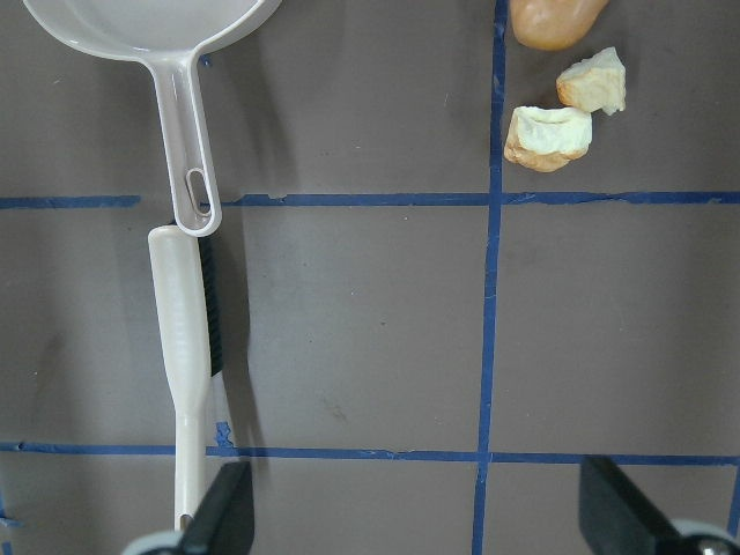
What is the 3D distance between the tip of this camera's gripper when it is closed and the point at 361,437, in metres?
0.357

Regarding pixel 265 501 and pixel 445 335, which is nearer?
pixel 445 335

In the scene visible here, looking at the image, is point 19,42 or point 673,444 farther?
point 673,444

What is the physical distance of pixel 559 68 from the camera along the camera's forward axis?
41.8cm

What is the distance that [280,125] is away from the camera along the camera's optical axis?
440 mm

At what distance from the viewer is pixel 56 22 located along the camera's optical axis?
390mm

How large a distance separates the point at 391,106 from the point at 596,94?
15.2cm

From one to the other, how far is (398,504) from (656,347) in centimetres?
27.9

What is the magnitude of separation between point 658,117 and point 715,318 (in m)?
0.180

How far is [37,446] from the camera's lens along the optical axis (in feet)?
1.702

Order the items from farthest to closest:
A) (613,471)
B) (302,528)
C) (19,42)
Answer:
(302,528), (19,42), (613,471)

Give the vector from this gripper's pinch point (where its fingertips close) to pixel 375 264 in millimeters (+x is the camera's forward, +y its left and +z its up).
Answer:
(304, 9, 71)

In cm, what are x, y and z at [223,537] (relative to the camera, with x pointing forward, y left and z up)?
(12.1, 3.3, -5.8)

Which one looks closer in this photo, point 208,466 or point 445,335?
point 445,335

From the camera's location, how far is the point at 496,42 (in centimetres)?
41.6

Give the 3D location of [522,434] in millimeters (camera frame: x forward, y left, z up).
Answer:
(497, -140, -143)

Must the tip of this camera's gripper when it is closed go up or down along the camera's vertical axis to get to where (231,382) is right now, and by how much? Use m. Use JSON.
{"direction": "down", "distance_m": 0.037}

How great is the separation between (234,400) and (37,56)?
336 millimetres

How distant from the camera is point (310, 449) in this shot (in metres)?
0.510

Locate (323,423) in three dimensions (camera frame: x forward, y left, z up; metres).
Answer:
(0.503, 0.045, -0.135)

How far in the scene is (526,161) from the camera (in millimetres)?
399

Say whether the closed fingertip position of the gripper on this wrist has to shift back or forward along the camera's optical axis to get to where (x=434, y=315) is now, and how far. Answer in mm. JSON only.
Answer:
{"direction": "forward", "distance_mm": 312}

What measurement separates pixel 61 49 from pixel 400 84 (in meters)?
0.278

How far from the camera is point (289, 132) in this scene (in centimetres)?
44.1

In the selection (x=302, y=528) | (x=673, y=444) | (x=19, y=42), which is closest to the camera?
(x=19, y=42)

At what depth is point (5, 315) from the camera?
490 millimetres

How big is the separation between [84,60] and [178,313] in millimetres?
222
